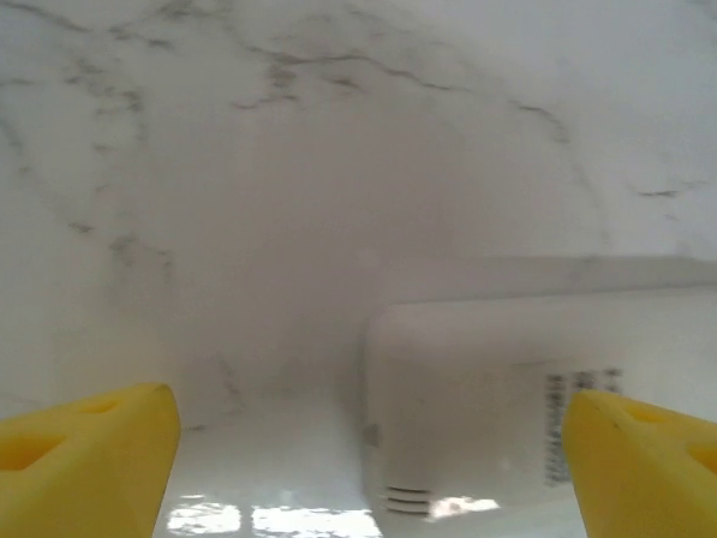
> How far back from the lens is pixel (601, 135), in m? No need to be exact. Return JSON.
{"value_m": 0.12}
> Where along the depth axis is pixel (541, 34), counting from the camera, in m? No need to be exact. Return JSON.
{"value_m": 0.11}
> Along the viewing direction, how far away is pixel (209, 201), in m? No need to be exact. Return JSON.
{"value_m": 0.10}
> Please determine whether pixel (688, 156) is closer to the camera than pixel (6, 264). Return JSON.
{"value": false}
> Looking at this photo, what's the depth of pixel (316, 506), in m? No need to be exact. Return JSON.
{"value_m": 0.11}
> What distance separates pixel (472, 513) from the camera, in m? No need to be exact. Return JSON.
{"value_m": 0.10}
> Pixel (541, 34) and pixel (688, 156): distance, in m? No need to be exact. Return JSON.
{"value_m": 0.06}
